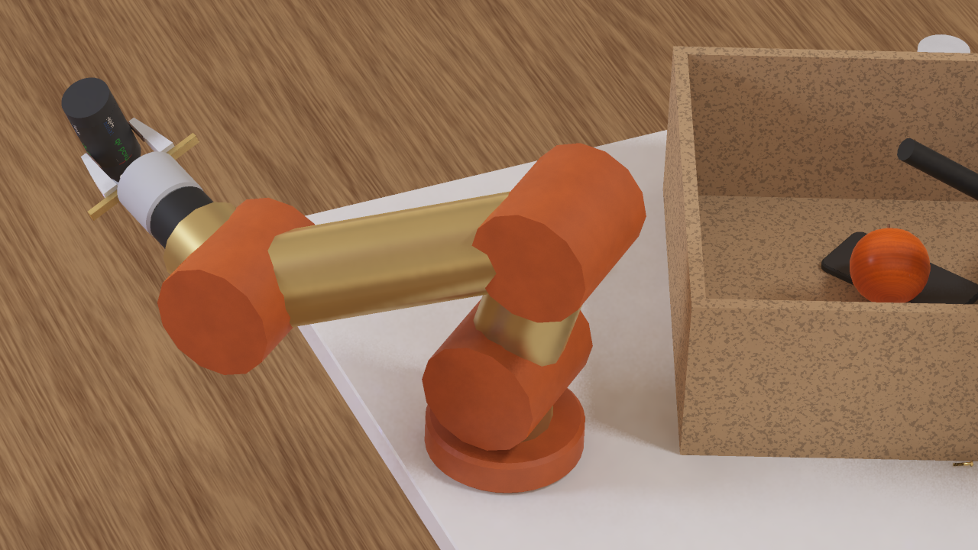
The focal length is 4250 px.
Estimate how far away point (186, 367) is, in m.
4.93
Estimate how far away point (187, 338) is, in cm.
370.8
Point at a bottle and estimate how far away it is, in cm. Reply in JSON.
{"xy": [101, 125], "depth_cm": 381.5}
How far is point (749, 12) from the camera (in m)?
5.55
